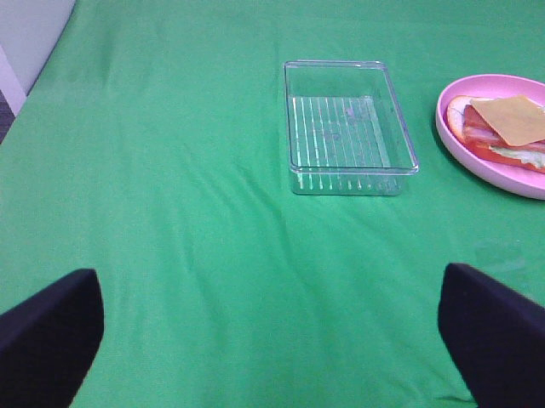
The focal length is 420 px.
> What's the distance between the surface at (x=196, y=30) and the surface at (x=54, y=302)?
64.2 centimeters
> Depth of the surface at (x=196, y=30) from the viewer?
67.2 centimeters
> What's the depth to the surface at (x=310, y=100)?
57.4 centimeters
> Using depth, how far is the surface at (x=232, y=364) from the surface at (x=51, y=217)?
24.0 centimeters
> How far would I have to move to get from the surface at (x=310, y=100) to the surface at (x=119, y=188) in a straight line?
27.4 centimeters
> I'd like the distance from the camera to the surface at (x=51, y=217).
43.3 centimeters
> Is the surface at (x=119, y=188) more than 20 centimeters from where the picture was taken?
yep
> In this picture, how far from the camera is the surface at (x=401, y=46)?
67.1 centimeters
